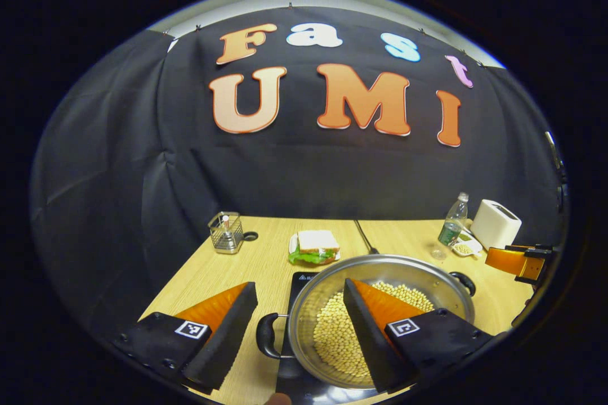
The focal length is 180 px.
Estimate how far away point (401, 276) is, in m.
0.25
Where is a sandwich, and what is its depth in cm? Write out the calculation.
Position in the image: (318, 246)
Edges: (296, 247), (339, 247)
Span in pixels = 339 - 296 = 43 px
True span: about 11.0 cm
Distance from the camera = focal length * true span / span in pixels = 180 * 11.0 / 43 = 46.0 cm
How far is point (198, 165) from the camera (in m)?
0.72
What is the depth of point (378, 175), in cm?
63.7
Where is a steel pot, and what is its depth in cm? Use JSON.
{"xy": [393, 269], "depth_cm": 25.7}
